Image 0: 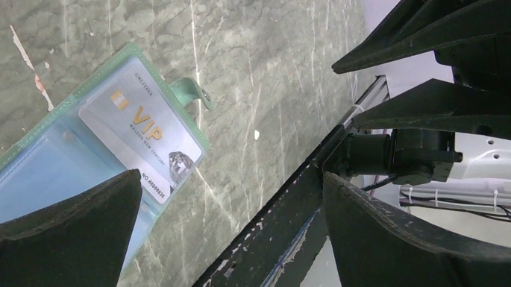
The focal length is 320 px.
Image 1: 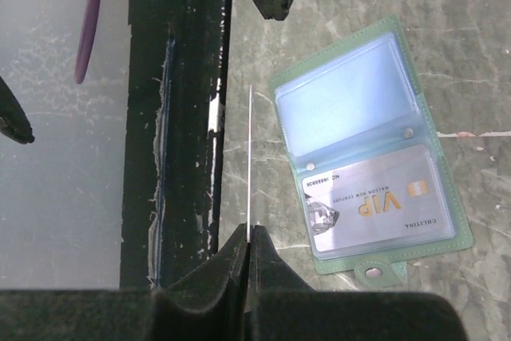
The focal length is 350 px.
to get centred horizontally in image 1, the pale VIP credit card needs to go left.
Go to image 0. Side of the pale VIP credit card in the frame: left.
